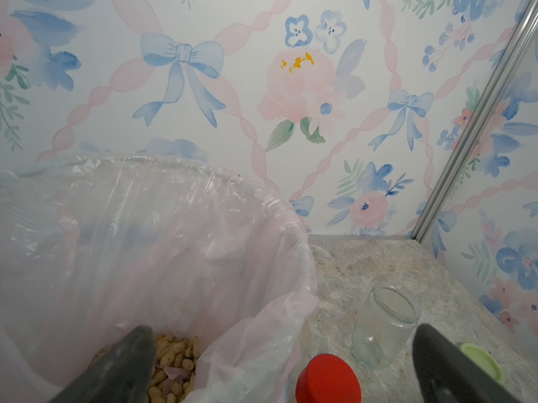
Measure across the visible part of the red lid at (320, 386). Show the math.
True size ≈ 7.1 cm
Opposite edges: (296, 386), (360, 386)
Size in pixels = 360 − 296 = 64 px
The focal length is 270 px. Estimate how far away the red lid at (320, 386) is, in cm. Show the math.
Distance = focal length × true size ÷ size in pixels = 270 × 7.1 ÷ 64 = 30.0 cm
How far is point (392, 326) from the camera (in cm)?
41.6
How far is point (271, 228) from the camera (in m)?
0.266
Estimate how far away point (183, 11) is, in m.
0.471
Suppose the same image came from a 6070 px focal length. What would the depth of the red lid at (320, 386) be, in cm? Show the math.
Distance = focal length × true size ÷ size in pixels = 6070 × 7.1 ÷ 64 = 673.4 cm
